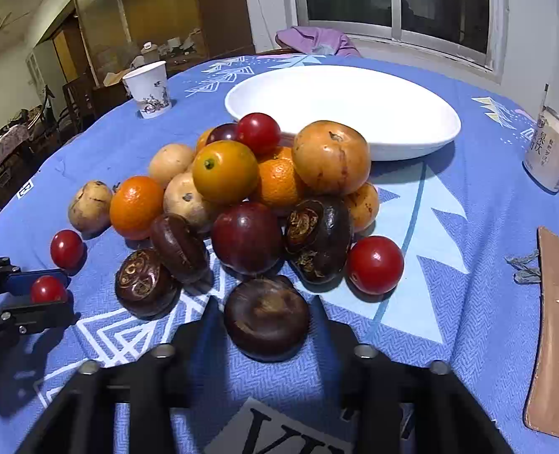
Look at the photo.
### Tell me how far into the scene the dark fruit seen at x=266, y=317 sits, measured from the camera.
4.2 inches.

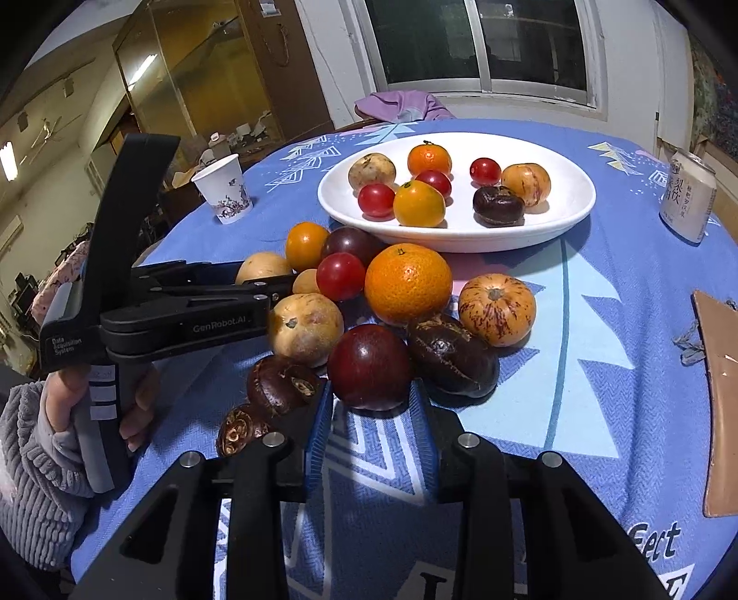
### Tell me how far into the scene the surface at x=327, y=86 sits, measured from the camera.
43.7 inches.

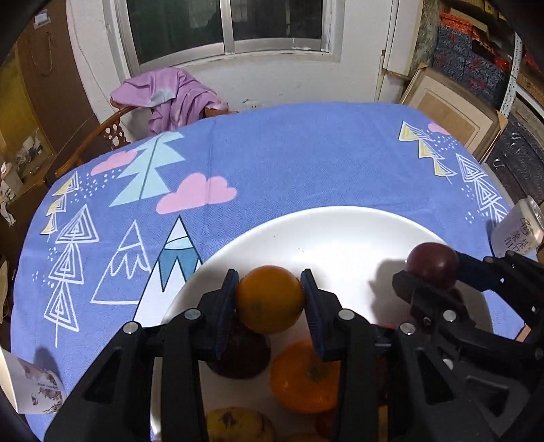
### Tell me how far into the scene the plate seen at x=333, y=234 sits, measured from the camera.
5.8 inches.

